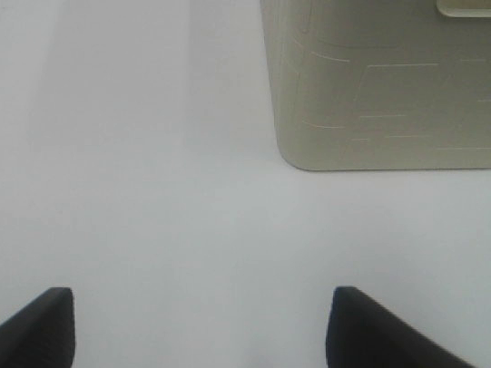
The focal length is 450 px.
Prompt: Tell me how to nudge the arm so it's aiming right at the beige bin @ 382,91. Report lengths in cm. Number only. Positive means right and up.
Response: 13.1, 3.1

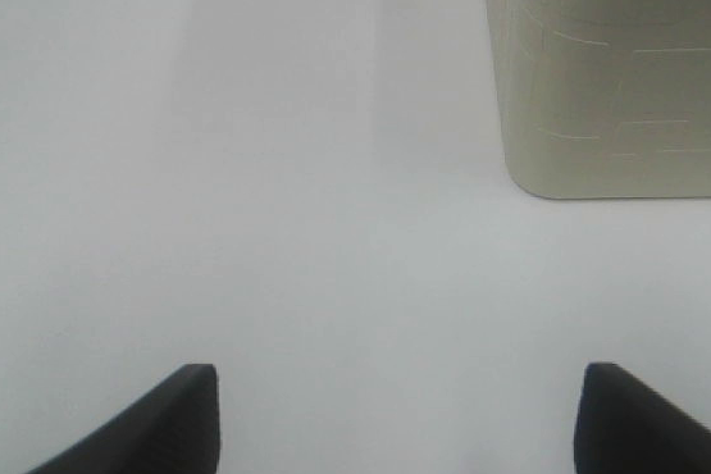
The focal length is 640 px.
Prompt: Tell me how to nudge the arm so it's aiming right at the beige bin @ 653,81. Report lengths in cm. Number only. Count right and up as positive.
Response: 13.0, 3.3

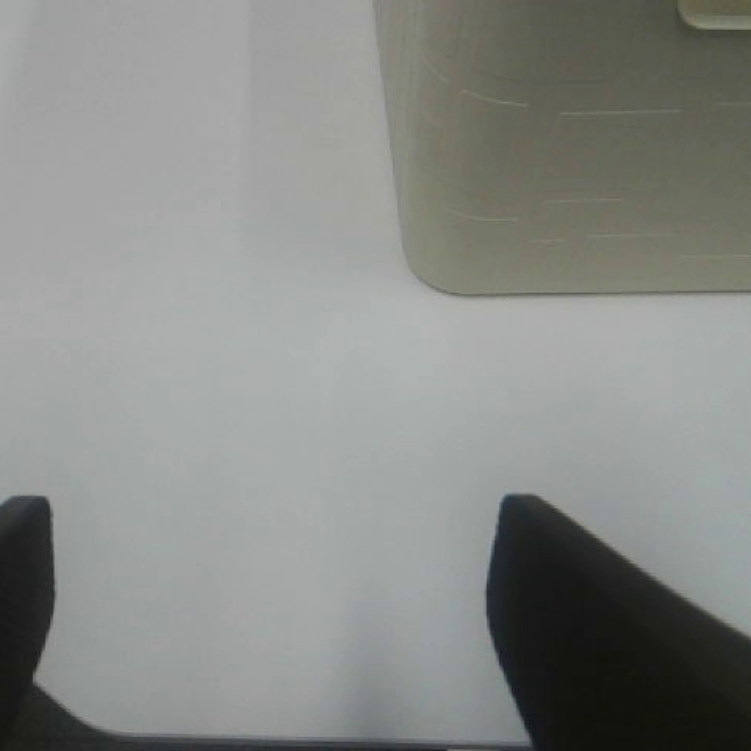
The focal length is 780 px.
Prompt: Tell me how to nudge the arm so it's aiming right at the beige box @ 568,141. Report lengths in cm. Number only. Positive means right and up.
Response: 12.2, 3.8

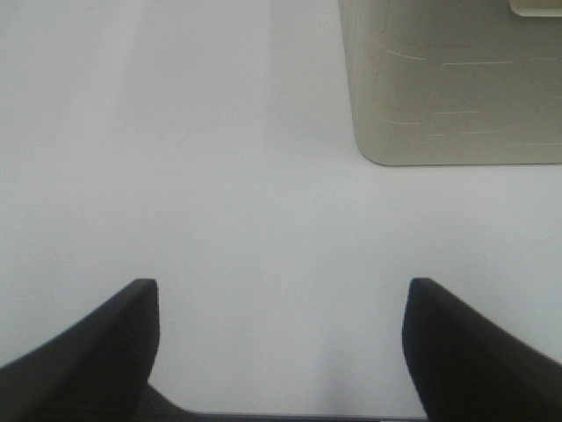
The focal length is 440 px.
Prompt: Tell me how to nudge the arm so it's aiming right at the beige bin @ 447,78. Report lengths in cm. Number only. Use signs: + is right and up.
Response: 12.1, 3.8

